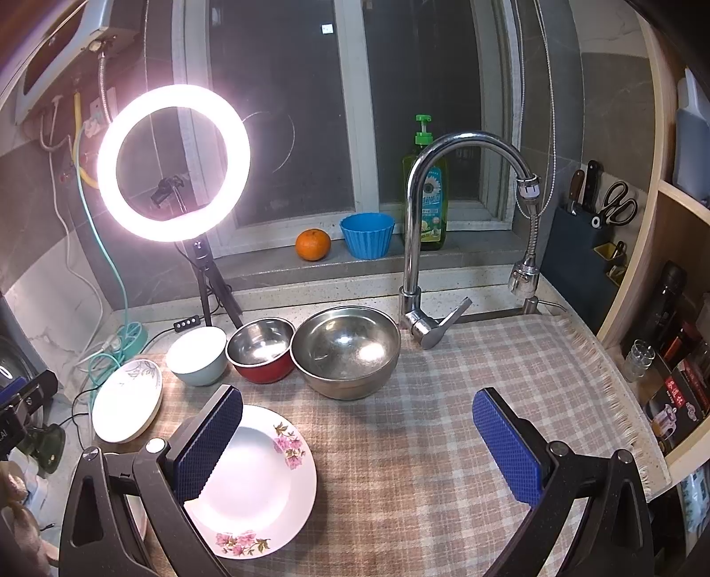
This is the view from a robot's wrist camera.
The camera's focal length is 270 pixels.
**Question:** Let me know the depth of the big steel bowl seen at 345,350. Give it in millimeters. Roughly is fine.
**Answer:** 393 millimetres

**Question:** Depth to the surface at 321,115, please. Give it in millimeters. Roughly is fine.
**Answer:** 477 millimetres

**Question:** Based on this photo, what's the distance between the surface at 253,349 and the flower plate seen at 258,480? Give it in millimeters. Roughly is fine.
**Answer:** 211 millimetres

